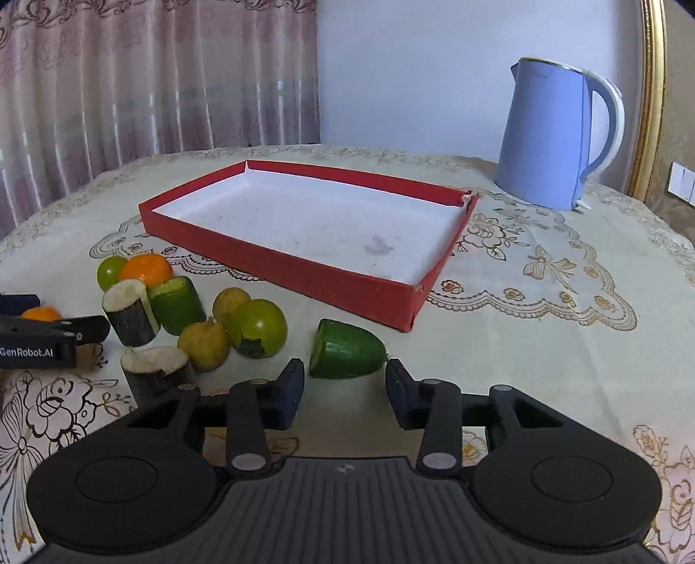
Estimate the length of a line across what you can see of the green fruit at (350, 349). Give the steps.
Actual size ≈ 2.8 cm
Endpoints: (344, 378), (355, 326)
Apparent size = sqrt((355 - 344)^2 + (378 - 326)^2) = 53 px
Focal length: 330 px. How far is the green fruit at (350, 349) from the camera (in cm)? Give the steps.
Distance = focal length * actual size / apparent size = 330 * 2.8 / 53 = 17.4 cm
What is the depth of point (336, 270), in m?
0.197
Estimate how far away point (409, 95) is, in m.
1.004
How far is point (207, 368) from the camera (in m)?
0.167
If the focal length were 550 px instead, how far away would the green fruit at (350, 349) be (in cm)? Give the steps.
Distance = focal length * actual size / apparent size = 550 * 2.8 / 53 = 29.1 cm
